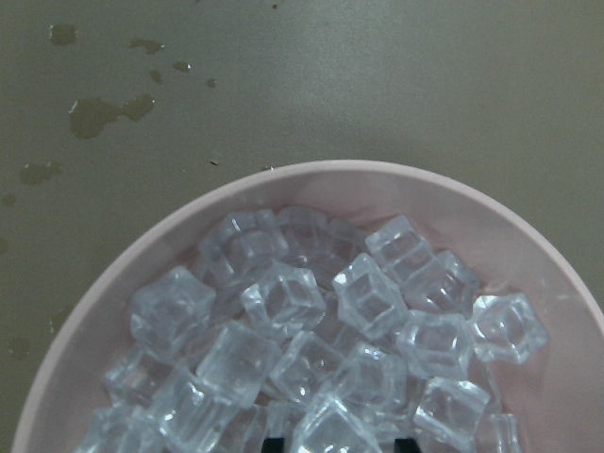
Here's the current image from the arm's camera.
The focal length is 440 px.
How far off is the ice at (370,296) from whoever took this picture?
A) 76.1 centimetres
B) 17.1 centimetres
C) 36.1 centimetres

B

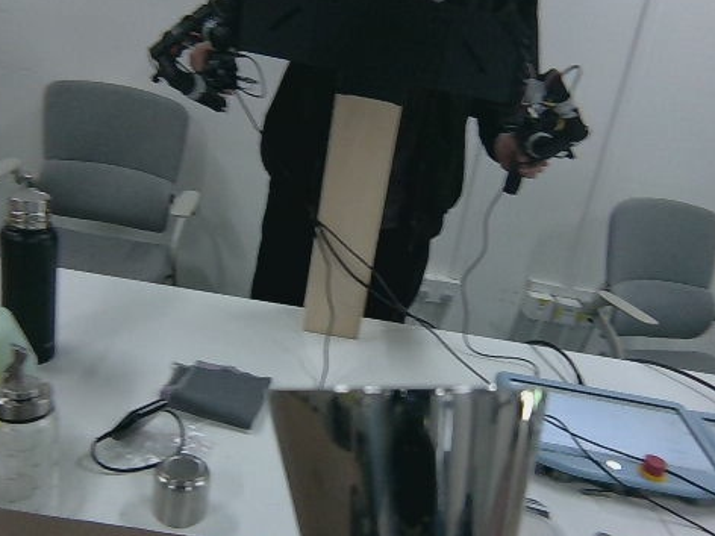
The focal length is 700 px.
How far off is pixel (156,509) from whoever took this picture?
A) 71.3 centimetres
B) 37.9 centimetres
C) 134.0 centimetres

A

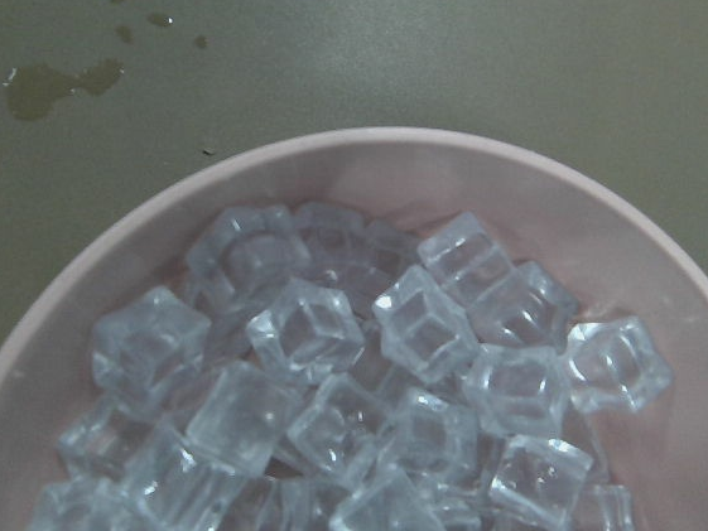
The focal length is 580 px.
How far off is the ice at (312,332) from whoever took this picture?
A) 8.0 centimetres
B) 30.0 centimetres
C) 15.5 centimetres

C

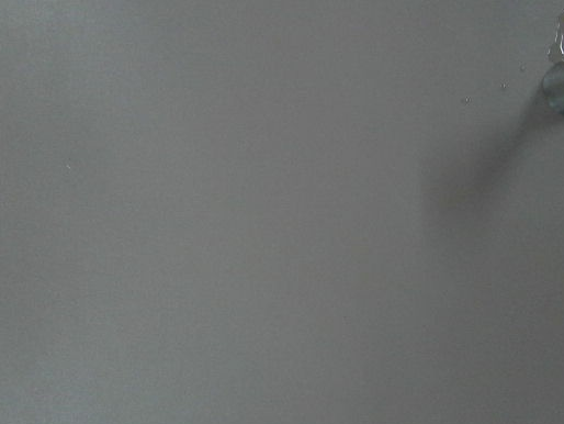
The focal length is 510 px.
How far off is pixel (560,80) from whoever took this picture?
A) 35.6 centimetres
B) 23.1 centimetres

A

